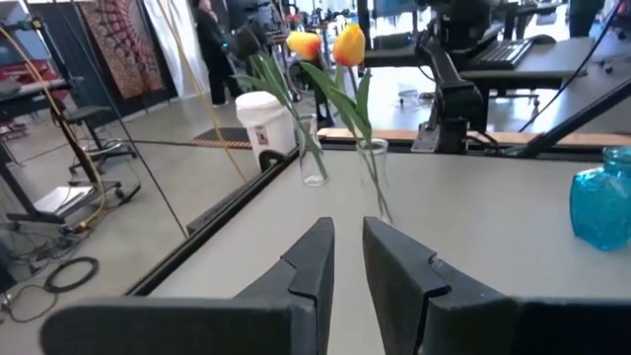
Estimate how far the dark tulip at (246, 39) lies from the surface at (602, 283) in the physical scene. 590 mm
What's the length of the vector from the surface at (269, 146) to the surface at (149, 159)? 1593 mm
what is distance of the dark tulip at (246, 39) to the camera 524 mm
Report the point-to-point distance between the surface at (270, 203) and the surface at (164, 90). 5450 mm
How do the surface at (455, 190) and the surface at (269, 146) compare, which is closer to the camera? The surface at (455, 190)
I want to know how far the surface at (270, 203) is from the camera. 633 mm
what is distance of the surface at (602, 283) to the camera 366 mm
